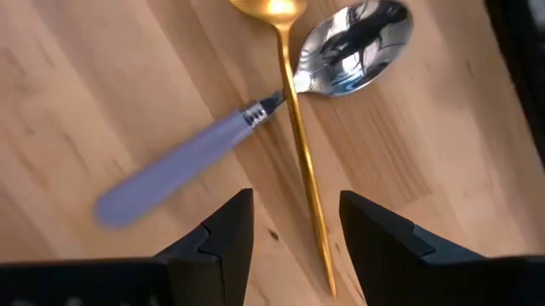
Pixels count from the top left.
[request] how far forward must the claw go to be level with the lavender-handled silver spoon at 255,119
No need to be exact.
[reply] 0.03 m
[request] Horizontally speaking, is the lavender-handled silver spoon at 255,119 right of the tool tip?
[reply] no
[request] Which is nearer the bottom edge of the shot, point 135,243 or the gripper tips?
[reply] point 135,243
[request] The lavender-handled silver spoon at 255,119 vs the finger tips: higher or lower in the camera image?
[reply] higher
